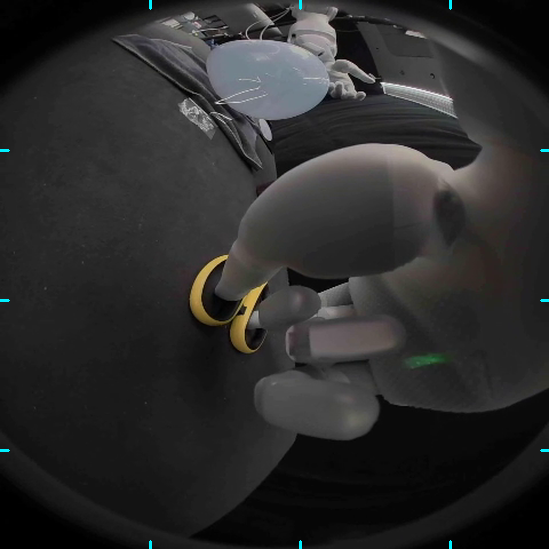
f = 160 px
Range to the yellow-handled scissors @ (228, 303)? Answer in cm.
13
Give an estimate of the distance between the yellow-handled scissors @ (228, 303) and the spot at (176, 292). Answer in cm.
4
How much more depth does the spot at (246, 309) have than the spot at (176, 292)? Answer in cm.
5
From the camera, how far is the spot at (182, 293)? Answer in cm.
10
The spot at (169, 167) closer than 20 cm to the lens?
yes
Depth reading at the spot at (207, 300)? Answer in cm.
12
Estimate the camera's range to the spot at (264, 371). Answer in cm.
16
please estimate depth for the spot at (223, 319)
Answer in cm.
12
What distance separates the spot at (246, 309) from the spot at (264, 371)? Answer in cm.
8
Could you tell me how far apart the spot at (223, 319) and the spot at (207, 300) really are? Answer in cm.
2
